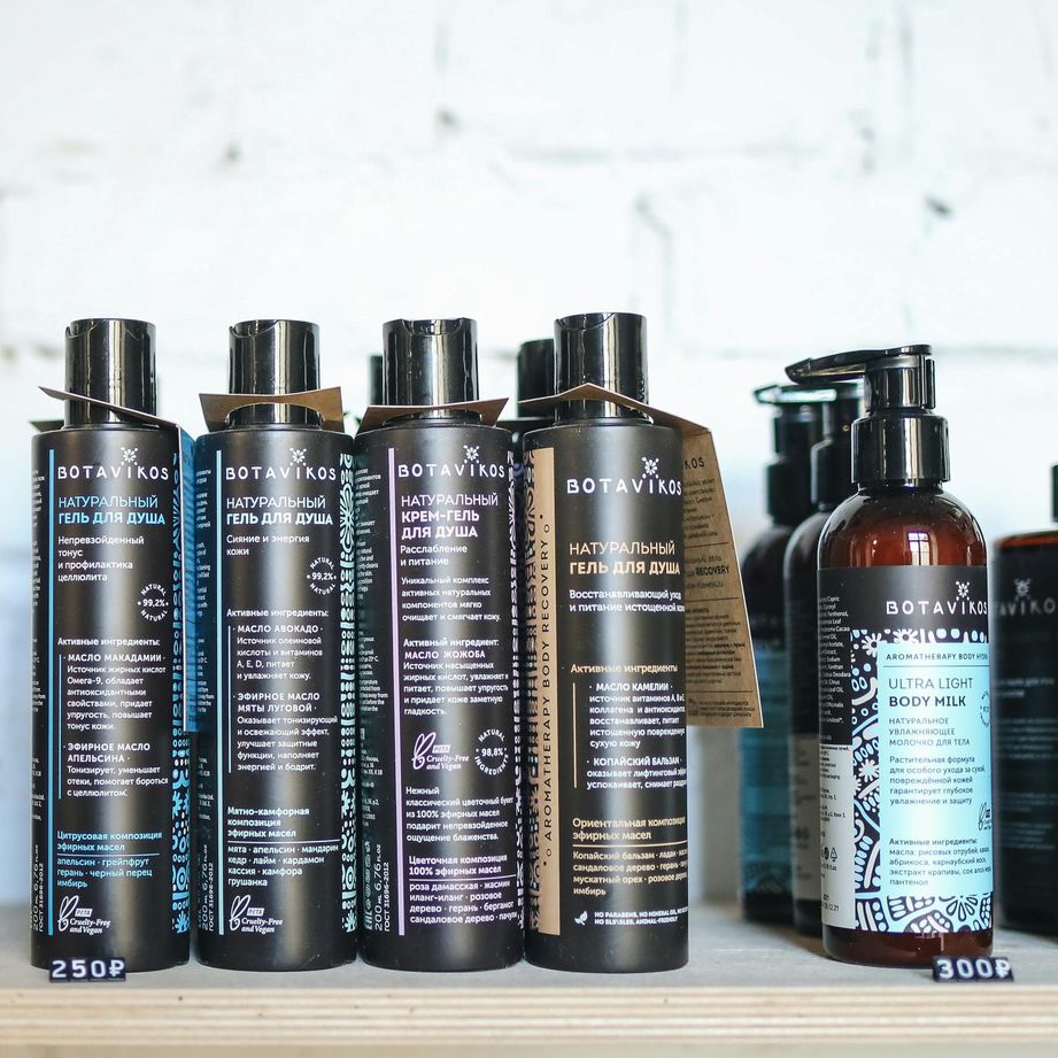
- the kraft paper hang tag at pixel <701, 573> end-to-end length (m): 0.10
